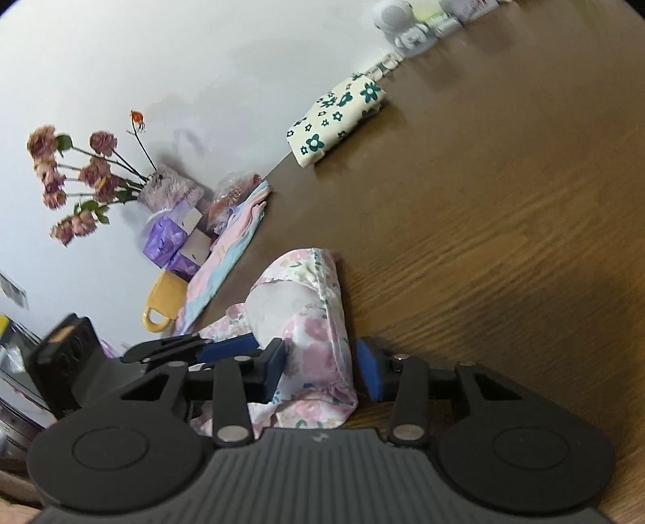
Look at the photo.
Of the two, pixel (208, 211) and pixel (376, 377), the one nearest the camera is pixel (376, 377).
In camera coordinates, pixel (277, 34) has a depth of 49.2 cm.
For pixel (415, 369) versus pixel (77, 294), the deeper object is pixel (77, 294).
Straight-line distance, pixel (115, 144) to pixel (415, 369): 75.6 cm.
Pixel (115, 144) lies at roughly 53.4 cm from the camera.
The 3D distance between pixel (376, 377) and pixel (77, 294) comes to 173.2 cm.
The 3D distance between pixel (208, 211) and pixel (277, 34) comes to 46.5 cm.
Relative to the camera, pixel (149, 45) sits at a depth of 48.1 cm.
